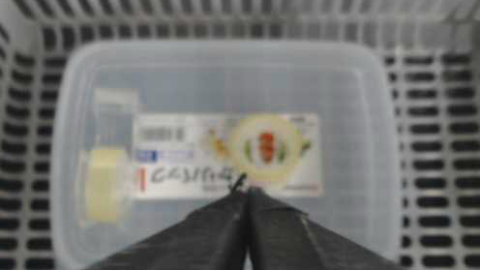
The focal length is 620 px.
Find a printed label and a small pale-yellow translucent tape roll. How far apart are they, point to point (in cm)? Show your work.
Printed label: at (184, 157), depth ≈ 36.5 cm
Small pale-yellow translucent tape roll: at (106, 175), depth ≈ 32.5 cm
Offset across the image ≈ 3.8 cm
Depth offset = 36.5 − 32.5 = 4.0 cm
Distance = √(offset across the image² + depth offset²) = √(3.8² + 4.0²) = 5.5 cm
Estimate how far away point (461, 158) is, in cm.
44.6
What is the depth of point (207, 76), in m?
0.382
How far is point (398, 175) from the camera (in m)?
0.365
